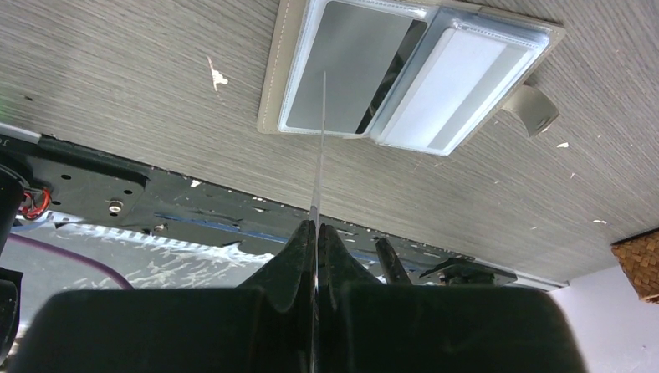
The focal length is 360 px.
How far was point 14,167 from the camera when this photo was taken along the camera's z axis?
22.4 cm

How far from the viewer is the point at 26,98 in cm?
19.7

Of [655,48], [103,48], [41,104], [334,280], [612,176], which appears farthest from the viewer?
[612,176]

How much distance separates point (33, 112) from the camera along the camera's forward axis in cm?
20.7

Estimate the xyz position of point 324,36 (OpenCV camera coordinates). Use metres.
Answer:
(-0.003, -0.074, 0.176)

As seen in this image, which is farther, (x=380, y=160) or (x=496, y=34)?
(x=380, y=160)

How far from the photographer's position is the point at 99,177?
255mm

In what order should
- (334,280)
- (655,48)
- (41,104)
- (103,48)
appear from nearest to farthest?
(334,280) → (103,48) → (41,104) → (655,48)

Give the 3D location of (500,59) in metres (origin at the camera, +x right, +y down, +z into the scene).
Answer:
(0.092, -0.068, 0.196)

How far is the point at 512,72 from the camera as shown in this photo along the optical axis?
204 millimetres

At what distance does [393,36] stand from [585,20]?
11.2cm

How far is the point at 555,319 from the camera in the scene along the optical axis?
3.3cm

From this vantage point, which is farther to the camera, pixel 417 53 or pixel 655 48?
pixel 655 48

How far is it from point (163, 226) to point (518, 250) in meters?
0.470

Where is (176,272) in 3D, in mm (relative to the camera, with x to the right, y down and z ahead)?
(-185, 103, 429)

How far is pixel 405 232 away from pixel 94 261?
339 mm

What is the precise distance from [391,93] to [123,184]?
0.205 metres

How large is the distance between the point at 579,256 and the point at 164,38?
65.9cm

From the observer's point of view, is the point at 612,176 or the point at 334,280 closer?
the point at 334,280

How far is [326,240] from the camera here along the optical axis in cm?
11.7

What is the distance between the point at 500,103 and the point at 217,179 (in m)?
0.214

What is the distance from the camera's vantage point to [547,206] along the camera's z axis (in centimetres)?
40.7

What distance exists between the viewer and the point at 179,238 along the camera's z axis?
1.175 ft
